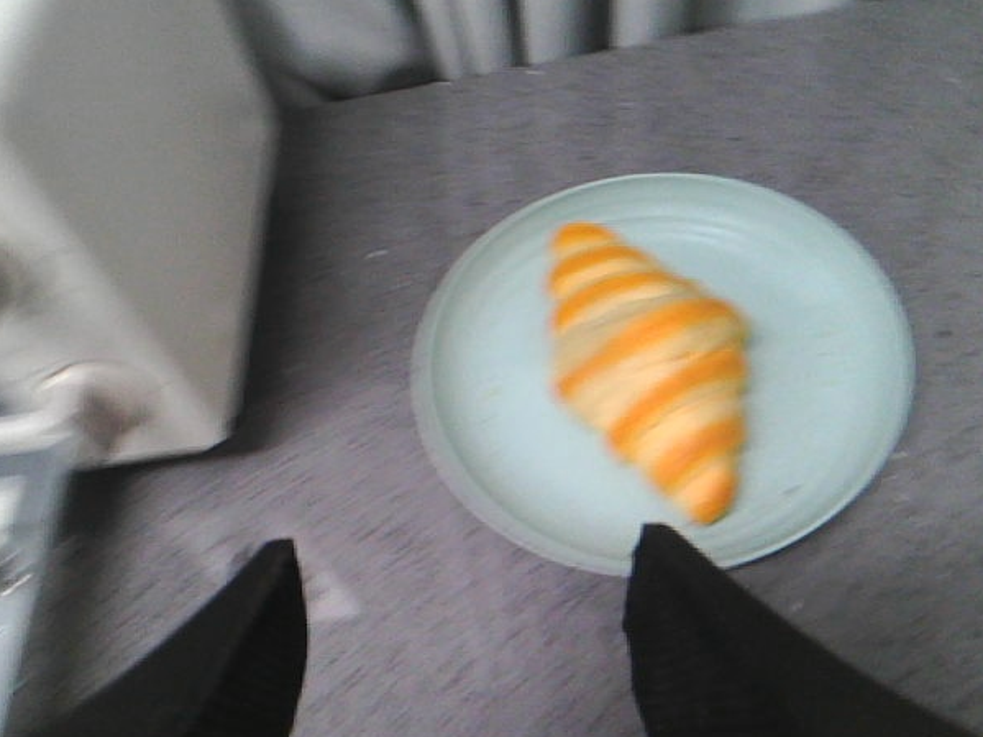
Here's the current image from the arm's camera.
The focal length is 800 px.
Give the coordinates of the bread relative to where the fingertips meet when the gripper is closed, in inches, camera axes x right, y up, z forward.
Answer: (2.9, 1.4, 8.2)
